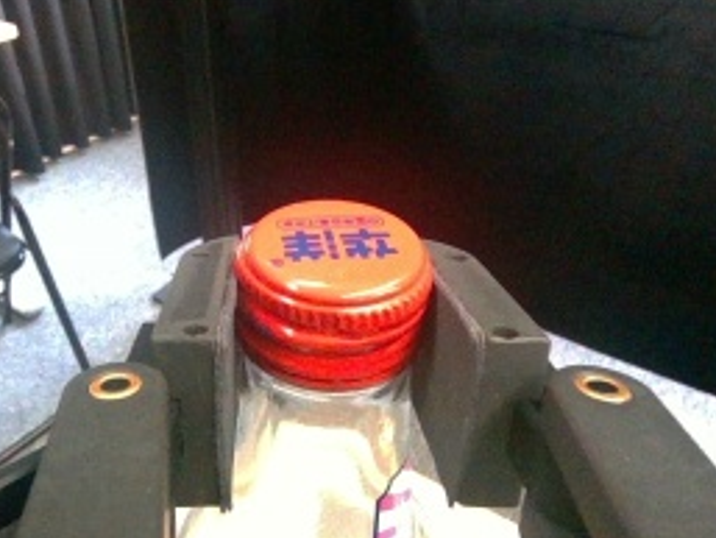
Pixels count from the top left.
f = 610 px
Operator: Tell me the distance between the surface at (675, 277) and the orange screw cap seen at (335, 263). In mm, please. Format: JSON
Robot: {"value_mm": 1248}
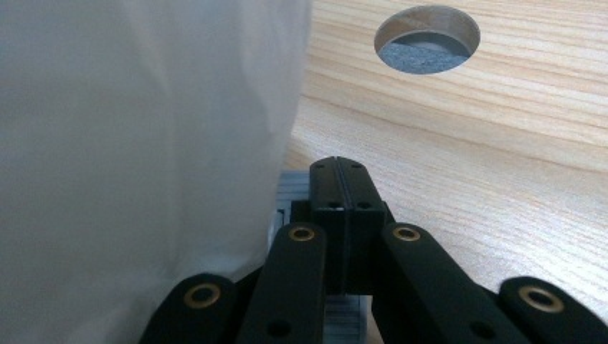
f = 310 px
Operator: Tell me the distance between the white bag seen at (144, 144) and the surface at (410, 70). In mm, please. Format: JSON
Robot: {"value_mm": 140}
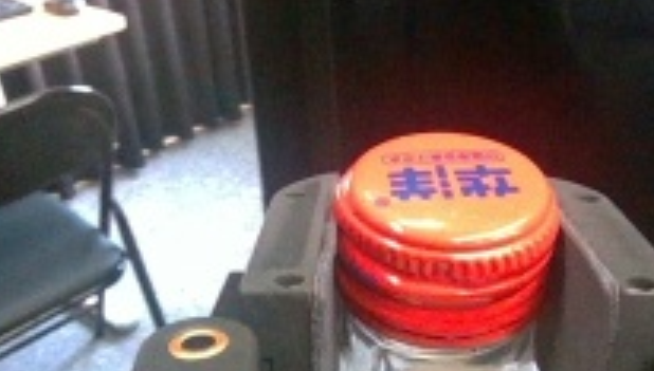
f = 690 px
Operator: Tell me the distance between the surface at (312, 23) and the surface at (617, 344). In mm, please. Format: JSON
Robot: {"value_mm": 1297}
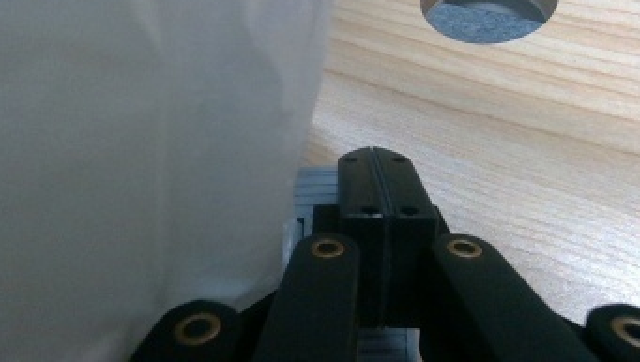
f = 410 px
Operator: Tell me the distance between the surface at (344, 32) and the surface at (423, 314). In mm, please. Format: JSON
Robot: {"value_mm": 124}
